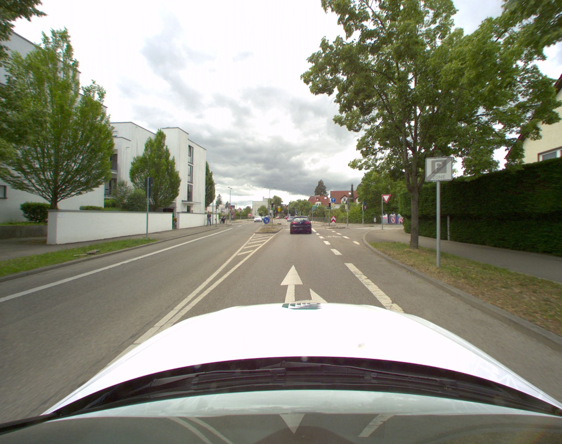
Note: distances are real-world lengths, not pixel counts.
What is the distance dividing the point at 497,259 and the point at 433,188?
6.04 metres

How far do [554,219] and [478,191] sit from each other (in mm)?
2618

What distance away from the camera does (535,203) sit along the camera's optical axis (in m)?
6.79

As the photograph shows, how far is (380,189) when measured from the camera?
3605cm

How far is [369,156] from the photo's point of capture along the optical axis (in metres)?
10.5

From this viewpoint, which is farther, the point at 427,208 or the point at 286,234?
the point at 286,234

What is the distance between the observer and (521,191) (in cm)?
721

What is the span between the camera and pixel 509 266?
572 centimetres

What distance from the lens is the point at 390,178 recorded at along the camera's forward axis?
34.2 feet

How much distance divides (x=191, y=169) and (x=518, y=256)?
3737 centimetres

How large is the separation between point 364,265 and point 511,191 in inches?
239

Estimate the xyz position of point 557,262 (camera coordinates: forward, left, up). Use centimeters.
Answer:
(575, -732, -107)

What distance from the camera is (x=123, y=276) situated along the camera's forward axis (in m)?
6.52

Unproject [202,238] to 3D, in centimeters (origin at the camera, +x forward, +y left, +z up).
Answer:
(1647, 522, -109)

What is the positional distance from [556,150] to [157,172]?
99.8ft

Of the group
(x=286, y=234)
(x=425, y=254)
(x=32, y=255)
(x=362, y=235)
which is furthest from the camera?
(x=286, y=234)

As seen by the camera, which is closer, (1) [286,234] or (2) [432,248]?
(2) [432,248]

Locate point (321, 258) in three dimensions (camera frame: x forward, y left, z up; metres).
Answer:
(8.01, -1.41, -1.23)

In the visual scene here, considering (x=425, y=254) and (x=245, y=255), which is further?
(x=245, y=255)

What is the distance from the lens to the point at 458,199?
10053 millimetres

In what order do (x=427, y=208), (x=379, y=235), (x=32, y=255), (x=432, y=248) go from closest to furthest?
(x=432, y=248) → (x=32, y=255) → (x=427, y=208) → (x=379, y=235)

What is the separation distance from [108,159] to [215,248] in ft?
26.5

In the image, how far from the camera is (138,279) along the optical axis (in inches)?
238
